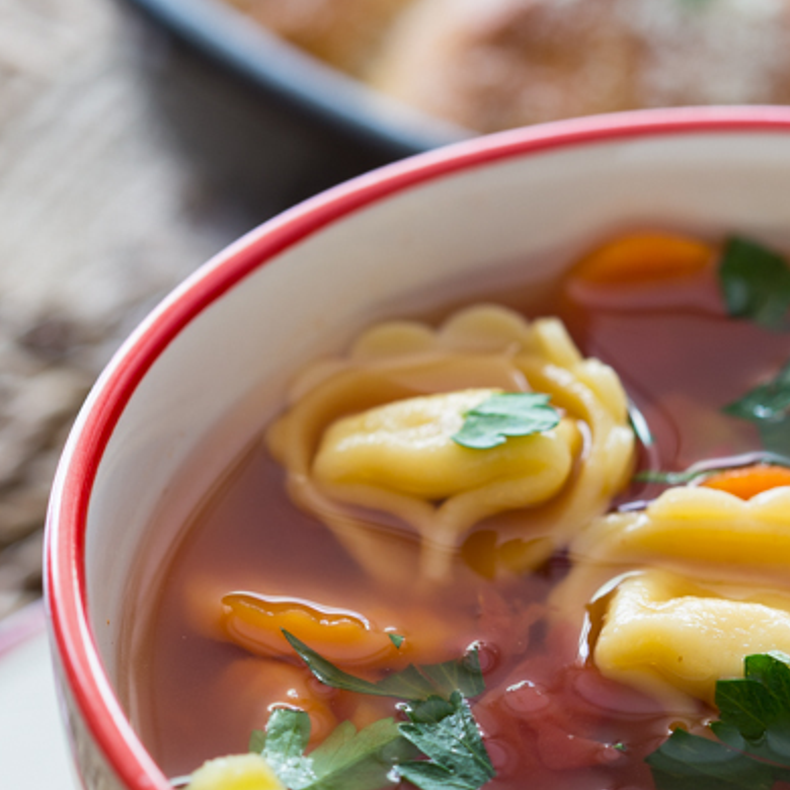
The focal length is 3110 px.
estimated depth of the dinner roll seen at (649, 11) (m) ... 0.433
